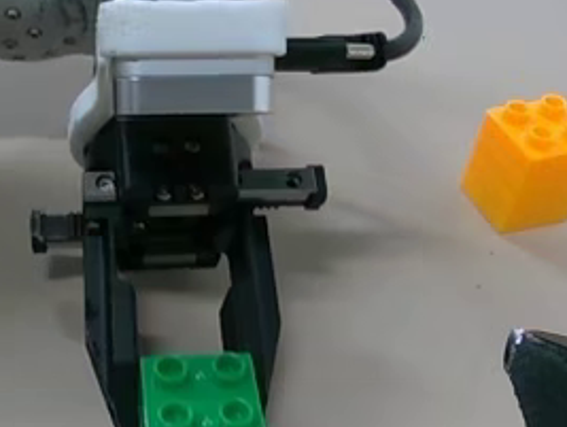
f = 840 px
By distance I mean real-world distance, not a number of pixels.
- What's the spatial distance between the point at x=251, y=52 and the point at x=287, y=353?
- 10.6 cm.
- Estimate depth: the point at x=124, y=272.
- 29.2 cm.
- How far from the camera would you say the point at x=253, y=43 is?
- 21.6 cm.
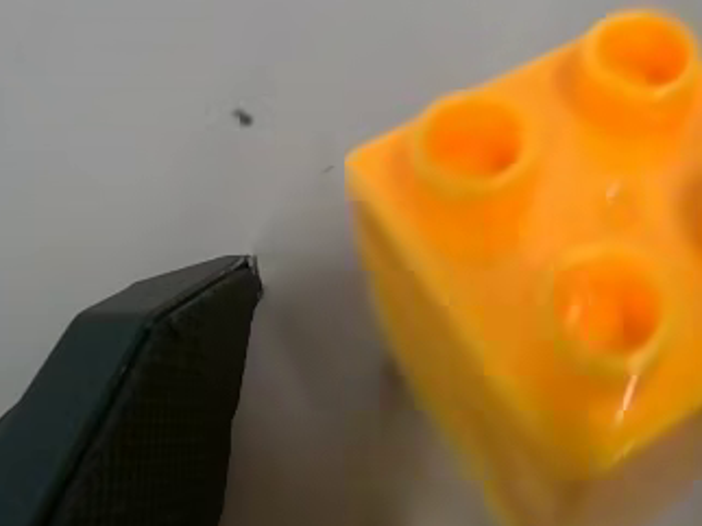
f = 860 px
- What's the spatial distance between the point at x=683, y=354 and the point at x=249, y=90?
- 8.1 cm.
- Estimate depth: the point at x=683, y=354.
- 6.3 cm.
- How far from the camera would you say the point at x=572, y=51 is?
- 7.9 cm.
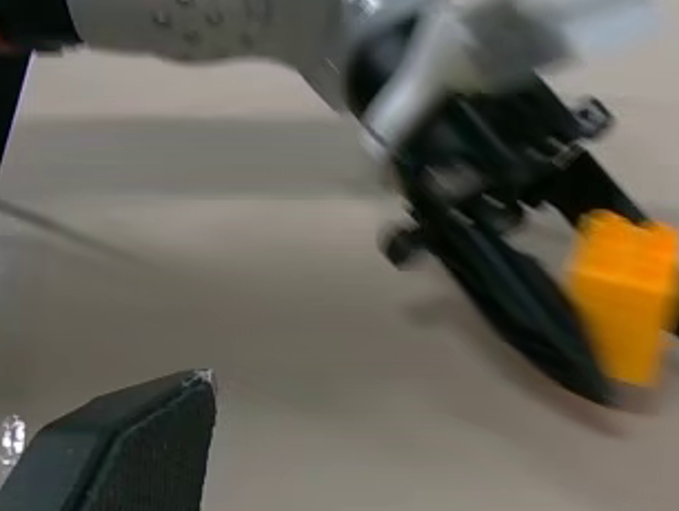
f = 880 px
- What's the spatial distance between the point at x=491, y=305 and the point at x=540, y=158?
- 4.9 cm.
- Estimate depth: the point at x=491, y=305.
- 27.2 cm.
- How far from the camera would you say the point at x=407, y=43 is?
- 27.0 cm.
